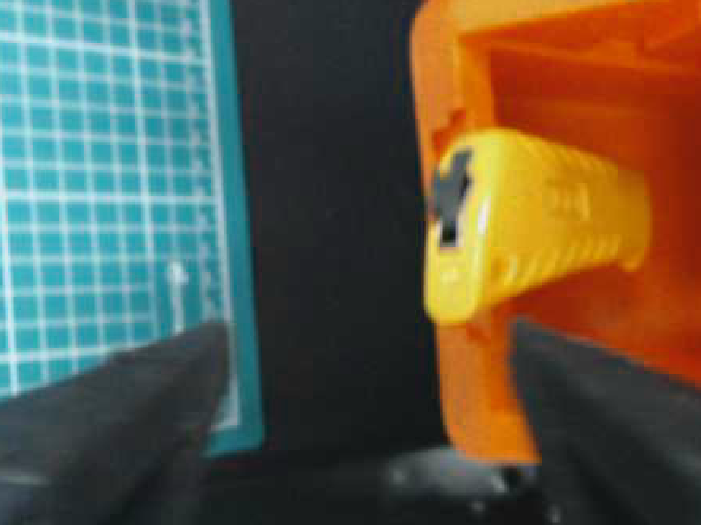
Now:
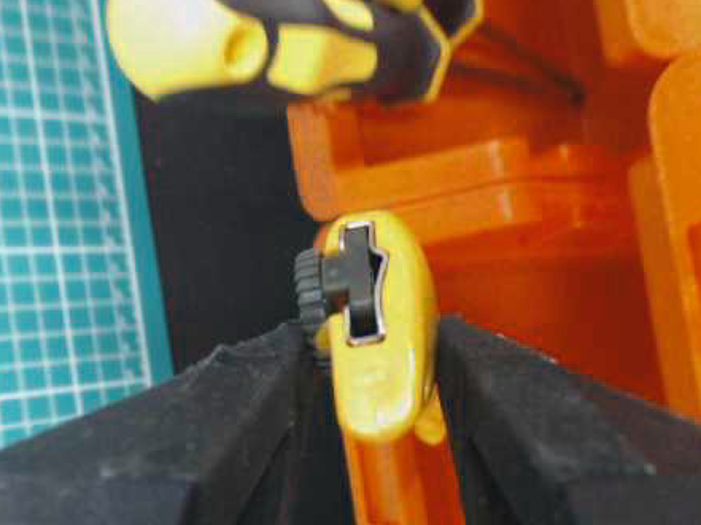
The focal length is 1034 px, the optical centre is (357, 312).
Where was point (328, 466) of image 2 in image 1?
[400, 315]
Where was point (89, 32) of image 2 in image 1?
out of view
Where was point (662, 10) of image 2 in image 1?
out of view
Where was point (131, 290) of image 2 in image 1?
[212, 106]
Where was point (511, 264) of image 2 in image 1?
[621, 80]
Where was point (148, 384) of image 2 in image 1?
[223, 206]
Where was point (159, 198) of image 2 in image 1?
[247, 14]
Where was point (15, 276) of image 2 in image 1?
[94, 75]
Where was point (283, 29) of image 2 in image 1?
out of view
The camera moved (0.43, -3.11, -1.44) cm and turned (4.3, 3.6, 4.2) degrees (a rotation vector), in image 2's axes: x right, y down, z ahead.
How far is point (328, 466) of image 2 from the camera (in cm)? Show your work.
Match in image 1: (400, 315)
Lens distortion: small
Without the rotation = (400, 315) rotated by (-4.3, -3.6, -4.2) degrees = (338, 392)
Shift in y = 392 - 466 = -74 px
Pixels from centre = 392 - 312 = 80 px
Depth = (focal length * move down - pixels from centre * move ahead) / shift = (1034 * (-3.11) - 80 * (-1.44)) / (-74) = (-3215.74 - (-115.2)) / (-74) = -3100.54 / (-74) = 41.9 cm
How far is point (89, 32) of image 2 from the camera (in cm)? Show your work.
Match in image 1: out of view, so can't triangulate
Estimated depth ~ 36.8 cm
